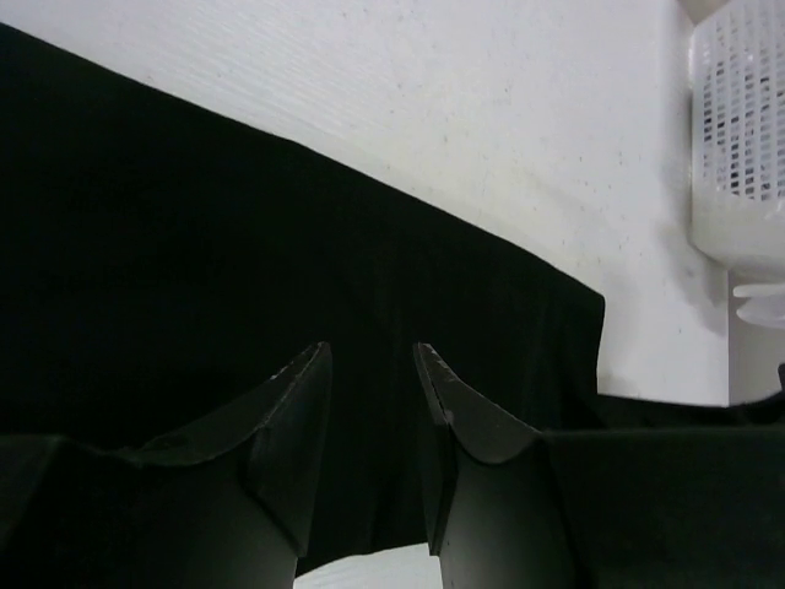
Input: Is the black fabric at (184, 246) less than 19 cm away from the gripper tips or not?
[A] Yes [B] No
Output: [A] Yes
